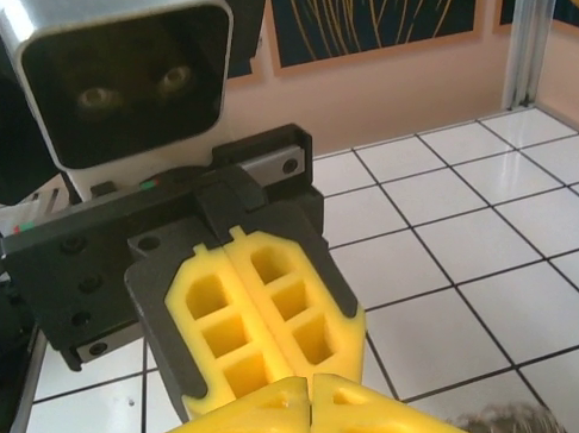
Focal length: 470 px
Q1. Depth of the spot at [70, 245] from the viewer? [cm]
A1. 12.7cm or so.

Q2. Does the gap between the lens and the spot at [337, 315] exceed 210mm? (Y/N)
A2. N

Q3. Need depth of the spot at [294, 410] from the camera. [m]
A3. The camera is 0.074m from the spot at [294, 410].

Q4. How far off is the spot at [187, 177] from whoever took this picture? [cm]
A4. I'd say 15.1cm.

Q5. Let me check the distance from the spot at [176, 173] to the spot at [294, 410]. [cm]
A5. Approximately 9.7cm.

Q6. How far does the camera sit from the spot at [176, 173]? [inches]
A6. 6.0in.

